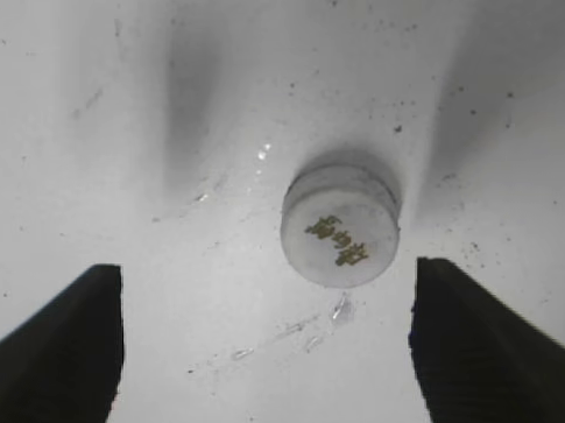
The side offset from the fingertips to the cap near (341,226) works out to 18 mm to the right.
Only counting the approach direction, the cap near (341,226) is forward of the fingertip plane by 19 mm.
